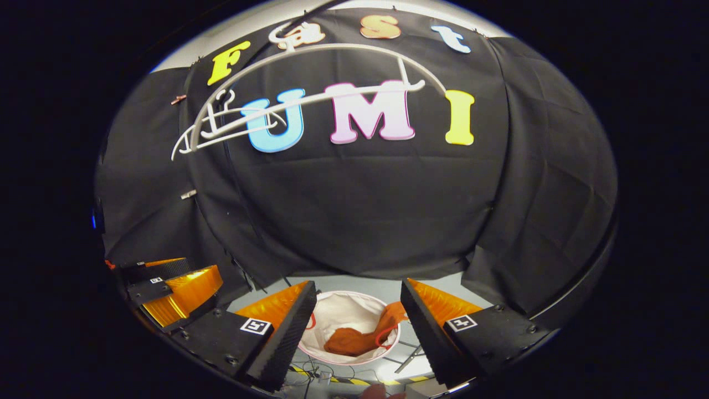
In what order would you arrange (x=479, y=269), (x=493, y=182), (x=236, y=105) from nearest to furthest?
1. (x=236, y=105)
2. (x=493, y=182)
3. (x=479, y=269)

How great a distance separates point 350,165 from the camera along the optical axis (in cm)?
69.1

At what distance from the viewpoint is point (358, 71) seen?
0.53 metres

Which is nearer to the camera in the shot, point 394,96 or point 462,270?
point 394,96

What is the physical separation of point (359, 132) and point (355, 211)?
38.8cm

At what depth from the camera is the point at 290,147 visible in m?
0.66

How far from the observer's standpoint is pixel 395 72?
1.724 feet

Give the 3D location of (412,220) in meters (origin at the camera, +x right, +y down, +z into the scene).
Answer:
(0.270, 0.092, 0.824)

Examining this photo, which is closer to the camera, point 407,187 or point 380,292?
point 407,187

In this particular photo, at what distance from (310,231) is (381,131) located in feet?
2.03

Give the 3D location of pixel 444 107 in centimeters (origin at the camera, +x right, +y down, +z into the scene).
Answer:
(37.0, -45.8, 57.6)

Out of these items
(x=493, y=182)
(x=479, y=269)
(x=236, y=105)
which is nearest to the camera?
(x=236, y=105)

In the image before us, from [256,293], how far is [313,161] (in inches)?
42.28

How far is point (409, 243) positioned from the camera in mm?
893

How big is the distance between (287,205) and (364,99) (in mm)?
623

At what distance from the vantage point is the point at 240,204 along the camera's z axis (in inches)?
31.65

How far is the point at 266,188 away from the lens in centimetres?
75.2

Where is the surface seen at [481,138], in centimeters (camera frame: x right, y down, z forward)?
(58.4, -34.7, 62.3)

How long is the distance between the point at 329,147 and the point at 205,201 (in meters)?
0.79

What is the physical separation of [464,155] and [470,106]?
0.907 ft

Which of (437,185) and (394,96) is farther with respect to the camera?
(437,185)

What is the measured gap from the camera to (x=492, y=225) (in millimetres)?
817

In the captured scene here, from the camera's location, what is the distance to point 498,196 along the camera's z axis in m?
0.75
